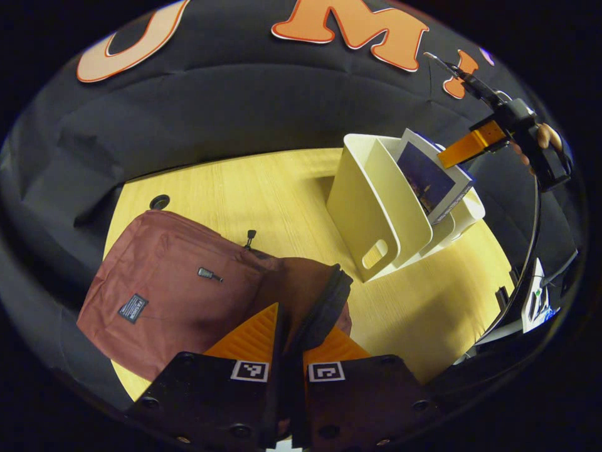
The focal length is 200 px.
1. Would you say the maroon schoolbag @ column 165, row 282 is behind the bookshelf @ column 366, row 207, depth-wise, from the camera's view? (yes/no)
No.
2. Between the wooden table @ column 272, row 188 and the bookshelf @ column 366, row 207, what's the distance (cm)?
24.5 cm.
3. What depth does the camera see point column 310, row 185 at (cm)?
49.4 cm.
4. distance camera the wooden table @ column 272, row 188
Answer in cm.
47.0 cm.
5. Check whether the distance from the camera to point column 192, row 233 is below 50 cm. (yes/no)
Yes.
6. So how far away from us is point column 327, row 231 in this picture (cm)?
41.8 cm.
